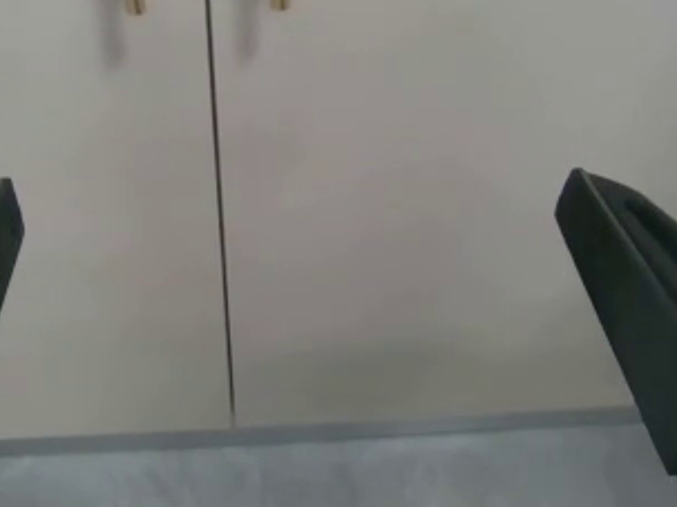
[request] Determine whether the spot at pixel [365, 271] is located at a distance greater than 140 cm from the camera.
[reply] no
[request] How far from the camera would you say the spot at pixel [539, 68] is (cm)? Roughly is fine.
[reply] roughly 46 cm
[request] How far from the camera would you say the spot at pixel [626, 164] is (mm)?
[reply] roughly 527 mm
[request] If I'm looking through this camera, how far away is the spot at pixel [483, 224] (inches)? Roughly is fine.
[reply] roughly 22 in
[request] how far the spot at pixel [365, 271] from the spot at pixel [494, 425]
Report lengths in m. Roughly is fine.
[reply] roughly 0.36 m
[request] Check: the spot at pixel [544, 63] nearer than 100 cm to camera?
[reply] yes
